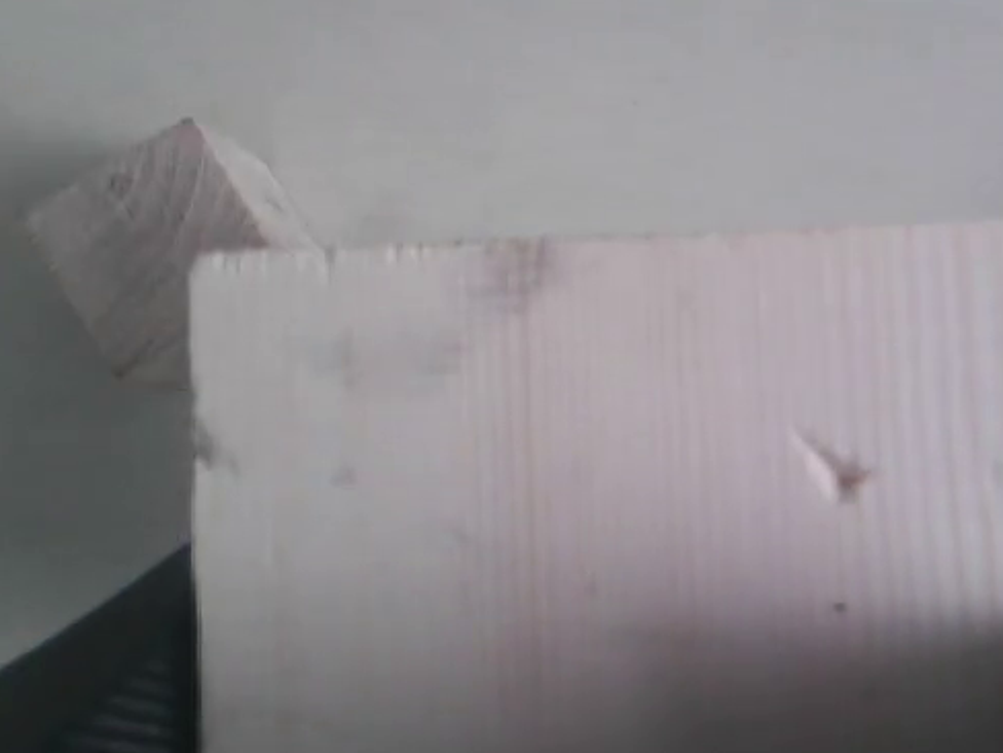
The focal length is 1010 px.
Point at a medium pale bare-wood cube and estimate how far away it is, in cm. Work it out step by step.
Position in the image: (124, 235)
Endpoints: (80, 314), (280, 187)
Span in pixels = √((280 − 80)² + (314 − 187)²) = 237 px
Actual span ≈ 5.0 cm
Depth = focal length × actual span ÷ span in pixels = 1010 × 5.0 ÷ 237 = 21.3 cm
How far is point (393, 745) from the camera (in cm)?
7.4
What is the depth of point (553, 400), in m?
0.078
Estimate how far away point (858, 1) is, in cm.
25.1
